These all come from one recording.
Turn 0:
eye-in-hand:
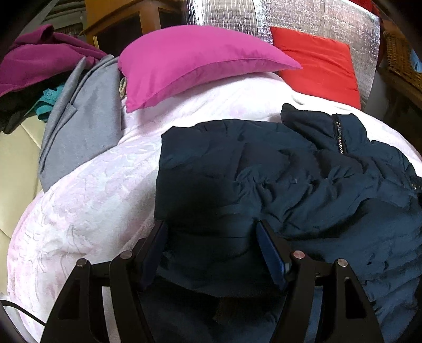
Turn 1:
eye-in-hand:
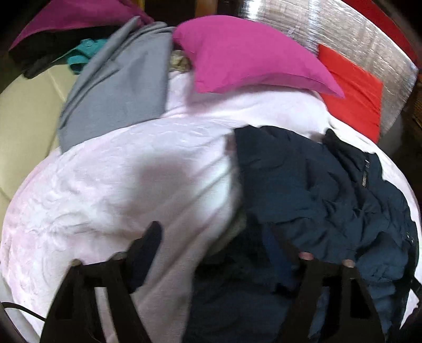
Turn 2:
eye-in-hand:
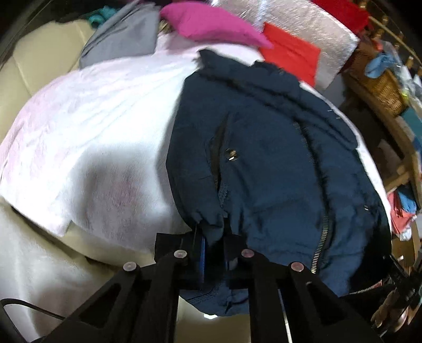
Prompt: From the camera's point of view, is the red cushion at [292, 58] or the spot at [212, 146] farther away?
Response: The red cushion at [292, 58]

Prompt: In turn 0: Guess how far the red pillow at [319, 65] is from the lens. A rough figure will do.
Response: 16 inches

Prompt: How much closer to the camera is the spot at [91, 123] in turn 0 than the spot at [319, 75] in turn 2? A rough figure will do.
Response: 20 inches

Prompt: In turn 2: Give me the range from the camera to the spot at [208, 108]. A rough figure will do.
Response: 9 inches

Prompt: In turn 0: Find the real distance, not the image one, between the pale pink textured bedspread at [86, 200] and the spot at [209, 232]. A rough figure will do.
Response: 9 inches

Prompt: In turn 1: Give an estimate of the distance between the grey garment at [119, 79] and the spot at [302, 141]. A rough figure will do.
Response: 16 inches

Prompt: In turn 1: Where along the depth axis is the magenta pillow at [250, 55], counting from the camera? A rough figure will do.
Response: 8 inches

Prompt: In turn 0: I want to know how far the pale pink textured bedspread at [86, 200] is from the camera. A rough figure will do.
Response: 8 inches

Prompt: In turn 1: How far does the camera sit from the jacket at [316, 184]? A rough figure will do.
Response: 6 inches

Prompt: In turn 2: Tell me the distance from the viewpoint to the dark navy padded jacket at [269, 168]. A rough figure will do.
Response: 7 inches

